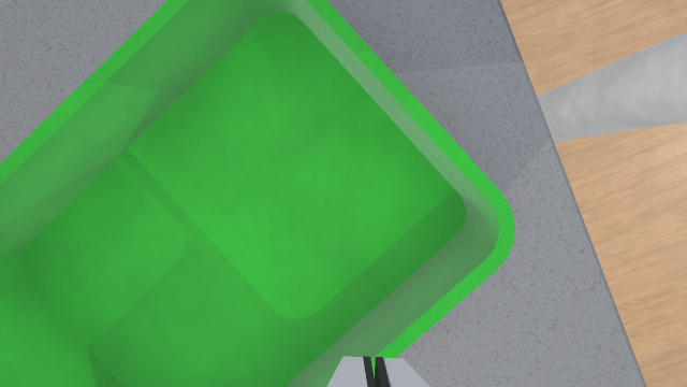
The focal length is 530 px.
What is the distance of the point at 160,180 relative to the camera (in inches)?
10.24

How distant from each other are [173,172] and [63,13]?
0.097 m

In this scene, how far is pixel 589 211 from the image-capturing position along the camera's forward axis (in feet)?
3.777

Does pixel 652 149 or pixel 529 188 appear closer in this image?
pixel 529 188

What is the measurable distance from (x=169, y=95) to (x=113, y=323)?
118mm

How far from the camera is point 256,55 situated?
25.5cm

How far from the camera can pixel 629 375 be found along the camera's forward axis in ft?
0.838

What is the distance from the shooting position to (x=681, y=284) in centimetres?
114.8

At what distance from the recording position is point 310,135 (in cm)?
25.5

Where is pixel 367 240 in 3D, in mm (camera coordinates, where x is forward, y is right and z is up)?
(256, 12, -23)

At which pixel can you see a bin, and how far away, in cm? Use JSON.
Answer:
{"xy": [236, 210], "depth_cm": 25.9}

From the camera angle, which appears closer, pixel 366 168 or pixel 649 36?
pixel 366 168

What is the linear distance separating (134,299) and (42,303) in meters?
0.046

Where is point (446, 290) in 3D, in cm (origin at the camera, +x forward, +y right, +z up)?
(19.2, 3.8, -3.6)

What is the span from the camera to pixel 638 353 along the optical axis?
1.160 metres

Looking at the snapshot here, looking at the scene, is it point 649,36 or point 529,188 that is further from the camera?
point 649,36

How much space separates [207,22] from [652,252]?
1.202 m

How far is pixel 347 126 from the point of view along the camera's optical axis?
0.254 metres
